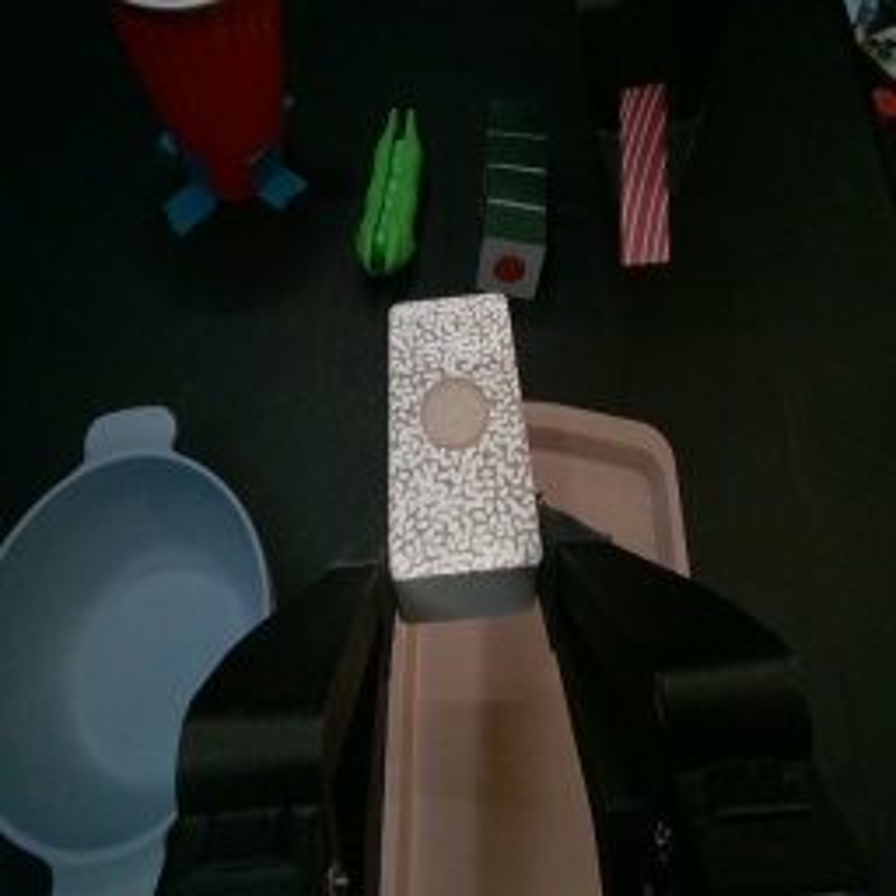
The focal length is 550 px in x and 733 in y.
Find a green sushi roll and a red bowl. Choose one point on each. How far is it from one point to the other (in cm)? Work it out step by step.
Green sushi roll: at (393, 183), depth ≈ 33.5 cm
Red bowl: at (211, 71), depth ≈ 28.1 cm
Gap across the image ≈ 9.2 cm
Depth gap = 33.5 - 28.1 = 5.4 cm
Total distance = √(gap across the image² + depth gap²) = √(9.2² + 5.4²) = 10.7 cm
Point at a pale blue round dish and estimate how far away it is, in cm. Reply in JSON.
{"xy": [124, 649], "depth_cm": 26.4}
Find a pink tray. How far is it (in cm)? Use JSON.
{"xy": [505, 743], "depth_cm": 26.5}
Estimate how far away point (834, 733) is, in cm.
27.5
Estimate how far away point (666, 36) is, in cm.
23.7
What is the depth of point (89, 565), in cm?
25.9
